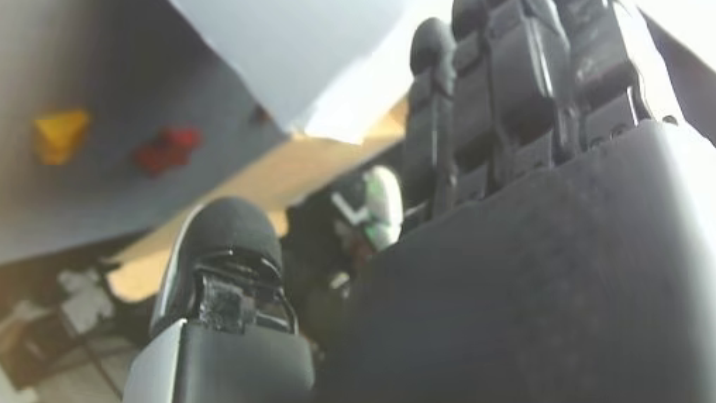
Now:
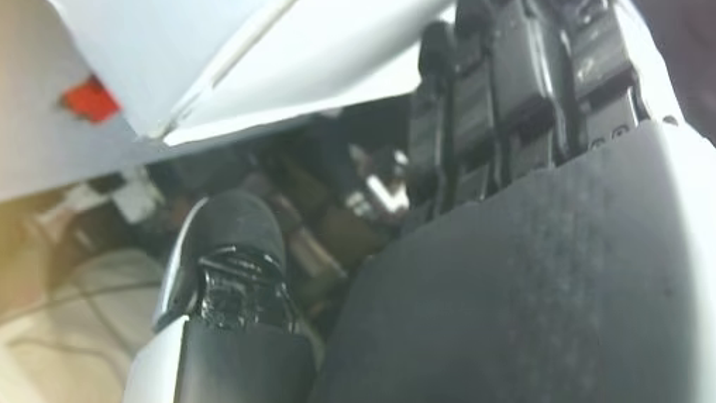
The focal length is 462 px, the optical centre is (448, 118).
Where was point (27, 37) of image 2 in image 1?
[121, 106]
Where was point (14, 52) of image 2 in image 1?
[110, 117]
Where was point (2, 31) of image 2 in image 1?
[107, 101]
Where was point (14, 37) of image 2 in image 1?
[114, 105]
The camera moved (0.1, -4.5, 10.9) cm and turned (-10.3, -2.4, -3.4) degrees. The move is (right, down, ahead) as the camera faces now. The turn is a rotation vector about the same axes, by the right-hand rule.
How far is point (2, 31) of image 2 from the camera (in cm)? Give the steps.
Match in image 1: (107, 101)
Lens distortion: too large to triangulate
Depth ≈ 25.2 cm
